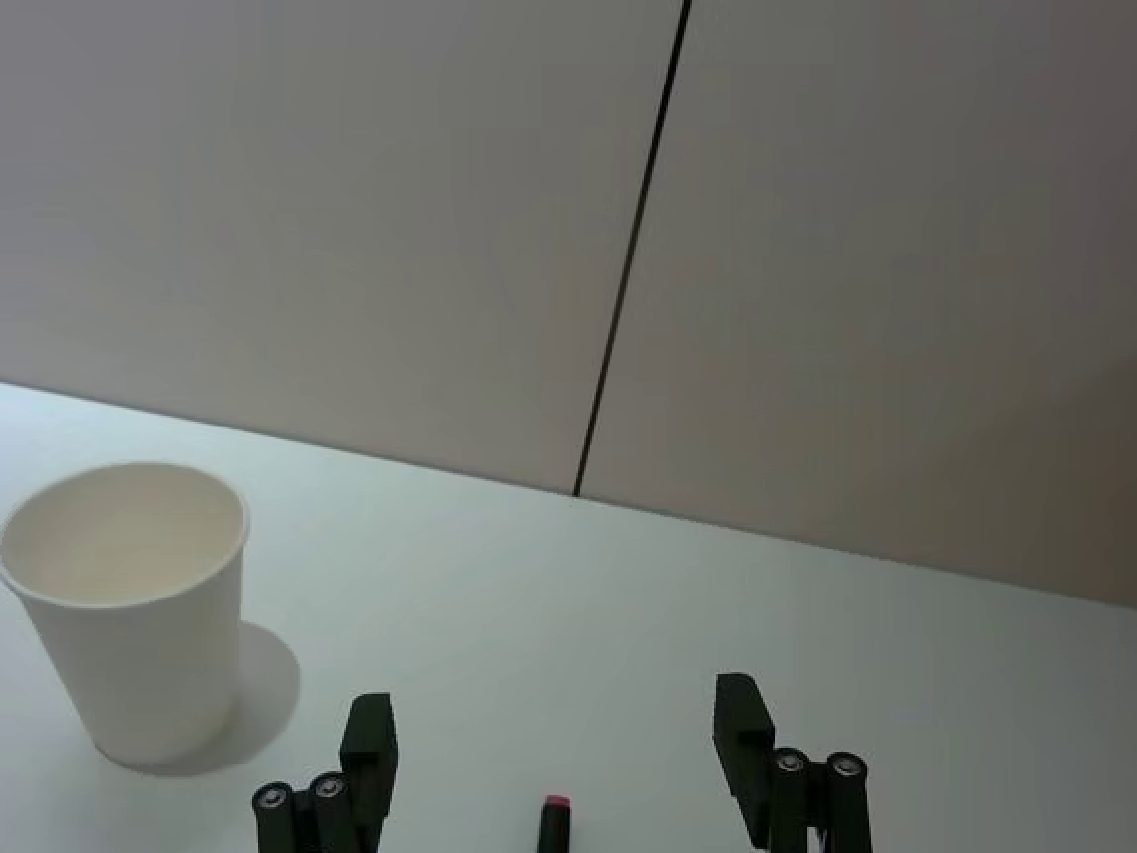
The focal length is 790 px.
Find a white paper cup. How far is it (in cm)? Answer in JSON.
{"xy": [118, 557], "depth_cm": 35.0}
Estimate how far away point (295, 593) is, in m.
0.45
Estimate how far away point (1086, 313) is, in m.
0.44
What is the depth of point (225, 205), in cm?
46.8
